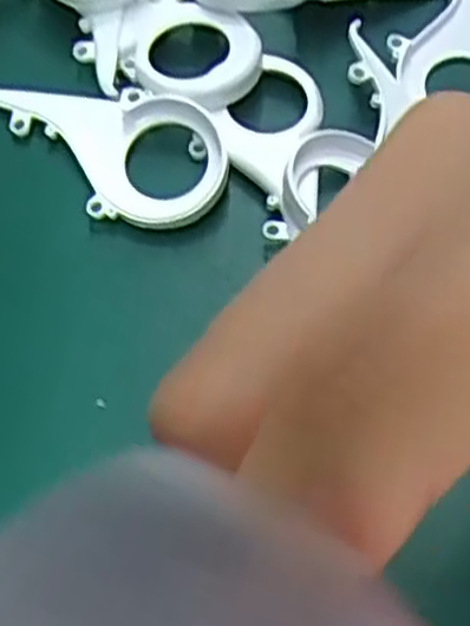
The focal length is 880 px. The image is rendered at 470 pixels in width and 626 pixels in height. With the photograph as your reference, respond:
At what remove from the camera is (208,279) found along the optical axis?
296 mm

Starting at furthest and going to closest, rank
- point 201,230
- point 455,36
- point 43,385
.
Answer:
1. point 455,36
2. point 201,230
3. point 43,385

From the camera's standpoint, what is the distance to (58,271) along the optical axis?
29.9cm

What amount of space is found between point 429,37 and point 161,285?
0.139m

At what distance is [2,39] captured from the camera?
1.145 feet

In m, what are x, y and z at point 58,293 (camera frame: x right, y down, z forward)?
(-0.056, -0.005, 0.296)

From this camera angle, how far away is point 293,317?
4.01 inches

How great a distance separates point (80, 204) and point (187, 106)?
0.049 m

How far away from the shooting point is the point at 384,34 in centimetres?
33.4

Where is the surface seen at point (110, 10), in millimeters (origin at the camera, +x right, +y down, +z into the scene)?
(-43, -105, 339)

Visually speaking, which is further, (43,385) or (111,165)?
(111,165)

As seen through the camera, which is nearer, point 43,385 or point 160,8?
point 43,385

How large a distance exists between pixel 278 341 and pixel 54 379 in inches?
7.49

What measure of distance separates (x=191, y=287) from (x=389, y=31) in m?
0.123

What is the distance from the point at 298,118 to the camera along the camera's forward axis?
32.5 cm

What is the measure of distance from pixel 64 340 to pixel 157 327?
30 mm

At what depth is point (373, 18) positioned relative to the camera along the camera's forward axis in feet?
1.097

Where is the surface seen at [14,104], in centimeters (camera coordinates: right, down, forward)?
(-7.5, -7.0, 32.9)

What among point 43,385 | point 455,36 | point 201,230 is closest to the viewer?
point 43,385

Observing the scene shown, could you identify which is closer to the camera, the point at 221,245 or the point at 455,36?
the point at 221,245

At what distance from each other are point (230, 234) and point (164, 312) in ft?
0.119

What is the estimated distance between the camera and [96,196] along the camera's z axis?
1.004ft

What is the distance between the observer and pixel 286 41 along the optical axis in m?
0.341
